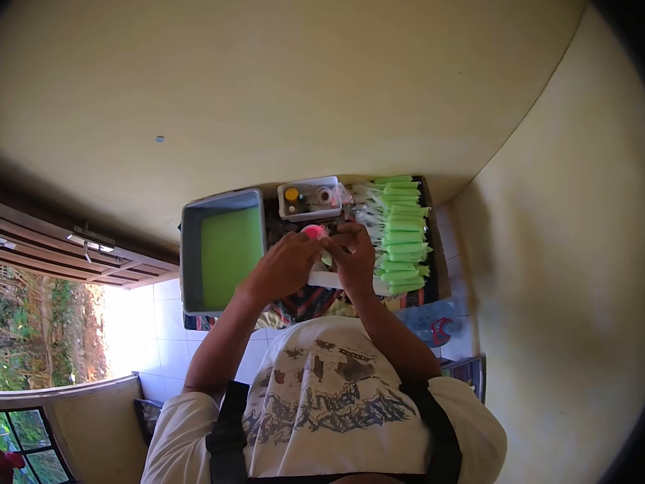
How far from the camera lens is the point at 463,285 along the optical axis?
1116 millimetres

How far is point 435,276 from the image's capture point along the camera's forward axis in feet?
2.589

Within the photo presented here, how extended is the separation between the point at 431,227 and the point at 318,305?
47.8cm

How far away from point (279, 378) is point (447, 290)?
0.677 metres

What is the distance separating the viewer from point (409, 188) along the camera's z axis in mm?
821

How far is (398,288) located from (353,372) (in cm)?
44.9

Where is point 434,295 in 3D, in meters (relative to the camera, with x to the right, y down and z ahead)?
(0.387, 0.182, 0.777)

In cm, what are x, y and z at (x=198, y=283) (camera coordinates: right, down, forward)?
(-43.9, 15.0, 79.4)

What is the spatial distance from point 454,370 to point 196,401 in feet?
3.936

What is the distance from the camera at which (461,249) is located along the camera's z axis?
111.0cm

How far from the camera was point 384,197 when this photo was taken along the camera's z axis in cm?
79.0

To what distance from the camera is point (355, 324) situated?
0.504 m

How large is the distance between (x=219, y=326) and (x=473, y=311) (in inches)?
45.95

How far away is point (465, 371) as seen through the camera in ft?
3.265

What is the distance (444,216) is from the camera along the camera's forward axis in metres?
1.225

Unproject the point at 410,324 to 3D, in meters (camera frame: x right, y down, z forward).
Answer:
(0.460, 0.424, 1.179)

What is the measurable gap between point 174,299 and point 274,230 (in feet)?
3.668

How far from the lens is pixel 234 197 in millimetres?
786
